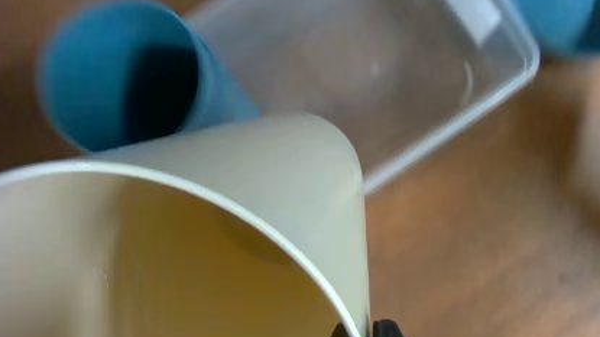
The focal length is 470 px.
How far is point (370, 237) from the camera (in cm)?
45.0
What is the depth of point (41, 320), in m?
0.117
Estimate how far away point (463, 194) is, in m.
0.452
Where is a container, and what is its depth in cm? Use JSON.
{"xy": [367, 33], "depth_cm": 45.7}
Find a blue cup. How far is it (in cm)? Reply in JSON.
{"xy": [136, 86], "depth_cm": 32.7}
